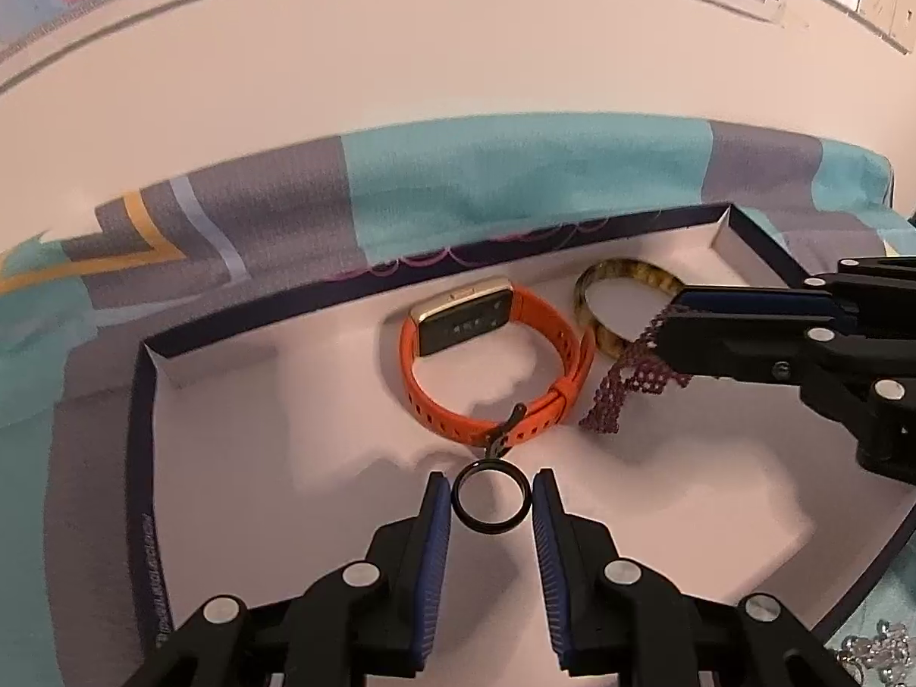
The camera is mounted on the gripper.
The range from the camera to the orange watch near 473,311 is 174 mm.
The width across the orange watch near 473,311 works out to 66 mm.
